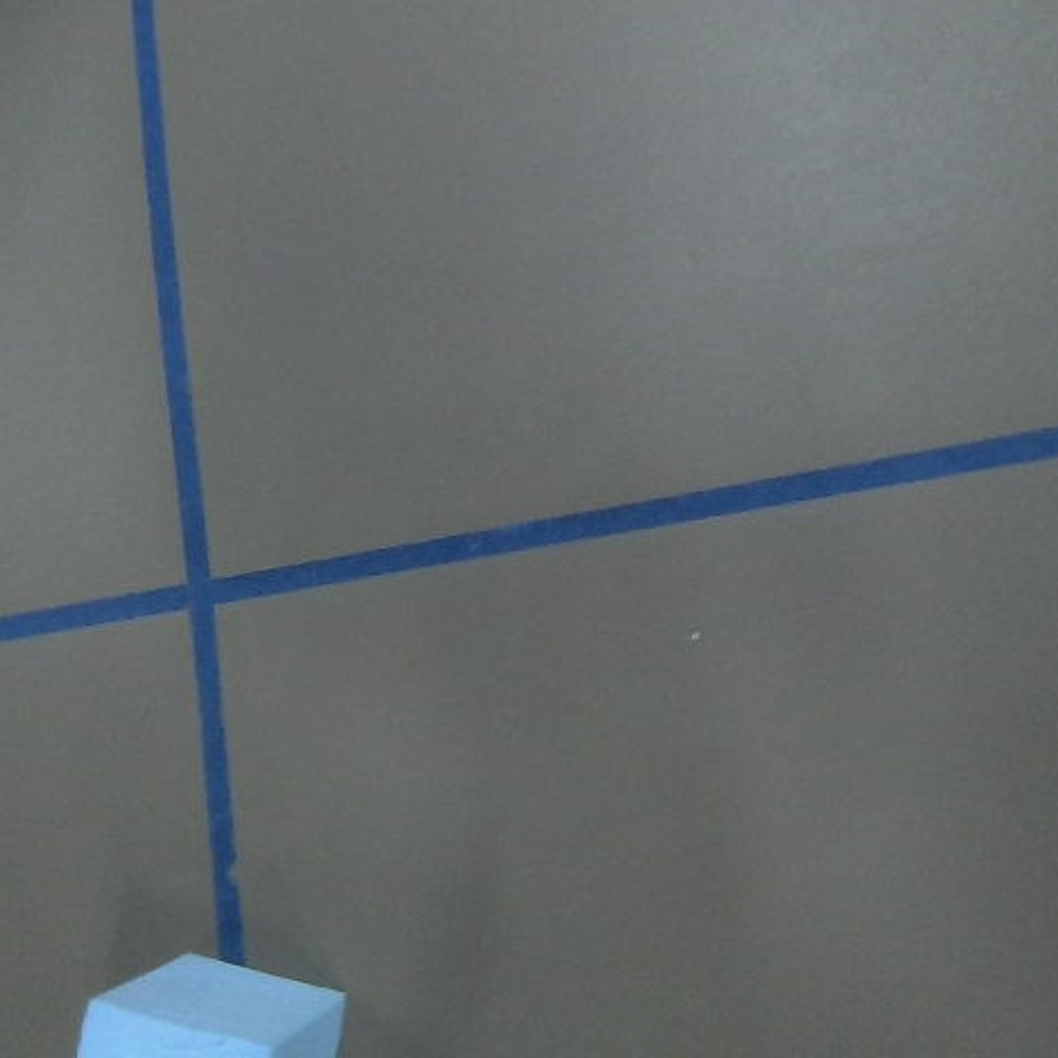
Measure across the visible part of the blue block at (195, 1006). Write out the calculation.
True span ≈ 8.1 cm
Edges: (89, 1006), (342, 1006)
Span in pixels = 342 - 89 = 253 px
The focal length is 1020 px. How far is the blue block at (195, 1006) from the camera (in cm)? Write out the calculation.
Depth = focal length * true span / span in pixels = 1020 * 8.1 / 253 = 32.7 cm
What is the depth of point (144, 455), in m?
0.40
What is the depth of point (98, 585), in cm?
39.9
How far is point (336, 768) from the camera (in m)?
0.37
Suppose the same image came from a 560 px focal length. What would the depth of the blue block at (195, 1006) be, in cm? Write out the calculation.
Depth = focal length * true span / span in pixels = 560 * 8.1 / 253 = 17.9 cm
